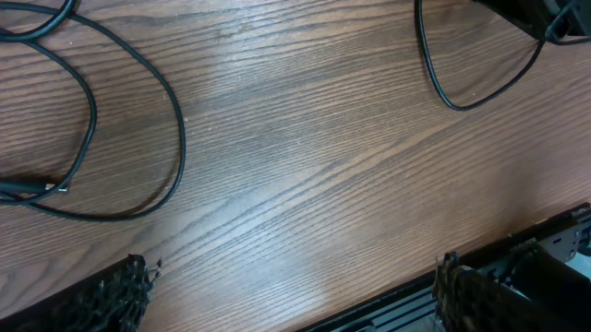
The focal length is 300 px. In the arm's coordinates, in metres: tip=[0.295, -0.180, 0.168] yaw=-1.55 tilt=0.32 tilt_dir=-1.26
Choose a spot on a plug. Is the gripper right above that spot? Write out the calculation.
Plug: at (38, 187)
Spot straight below the gripper: (233, 133)
Error right in the picture ≈ -0.143 m
Error up in the picture ≈ -0.026 m
Picture right, in the arm's axes = (cos(yaw), sin(yaw)) = (cos(-1.55), sin(-1.55)) = (0.021, -1.000)
Picture up, in the arm's axes = (-sin(yaw), cos(yaw)) = (1.000, 0.021)
Move = error right × picture right + error up × picture up = -0.143 × (0.021, -1.000) + (-0.026) × (1.000, 0.021) = (-0.029, 0.142) m
Target = tip + move = (0.295, -0.180) + (-0.029, 0.142) = (0.266, -0.038) m
Length of the move = √((-0.029)² + 0.142²) = 0.145 m
Lined up (within 0.02 m)? 0.145 ≥ 0.02, so no
